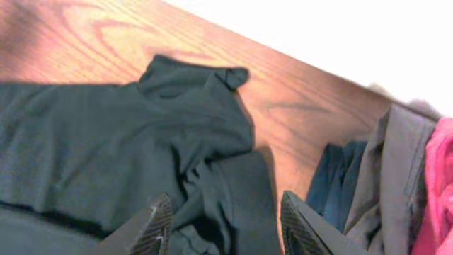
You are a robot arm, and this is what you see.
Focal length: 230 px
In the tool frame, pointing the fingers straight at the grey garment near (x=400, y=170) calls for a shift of 7.0 in right and 2.6 in down.
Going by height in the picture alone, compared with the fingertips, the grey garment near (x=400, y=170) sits higher.
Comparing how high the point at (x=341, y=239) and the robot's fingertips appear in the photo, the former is lower.
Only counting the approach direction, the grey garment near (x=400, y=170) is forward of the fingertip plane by 4.8 in.
